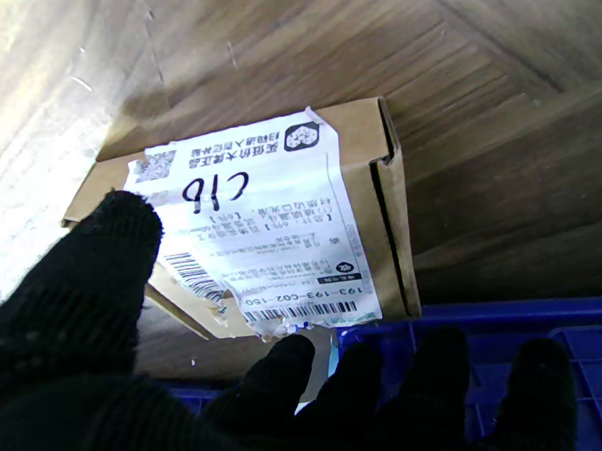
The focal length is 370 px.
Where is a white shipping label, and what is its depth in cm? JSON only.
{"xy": [243, 187], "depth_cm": 10.5}
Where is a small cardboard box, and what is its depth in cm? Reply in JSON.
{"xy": [372, 157], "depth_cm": 9.7}
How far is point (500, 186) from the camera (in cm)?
14.9
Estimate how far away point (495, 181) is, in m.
0.147
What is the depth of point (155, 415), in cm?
4.8
